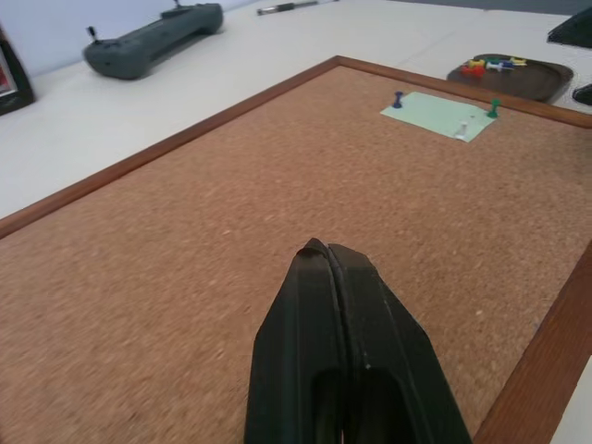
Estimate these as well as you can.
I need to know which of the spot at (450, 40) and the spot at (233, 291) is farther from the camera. spot at (450, 40)
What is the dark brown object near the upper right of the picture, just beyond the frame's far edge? It is a small tray holding colorful pushpins.
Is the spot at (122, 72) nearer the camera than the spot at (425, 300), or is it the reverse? spot at (425, 300)
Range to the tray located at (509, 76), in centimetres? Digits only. 32.2
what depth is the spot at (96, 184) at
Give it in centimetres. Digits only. 25.5
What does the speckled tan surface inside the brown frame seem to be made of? Cork
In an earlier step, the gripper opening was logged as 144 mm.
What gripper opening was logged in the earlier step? 144 mm
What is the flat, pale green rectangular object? It is a piece of paper pinned to the board.
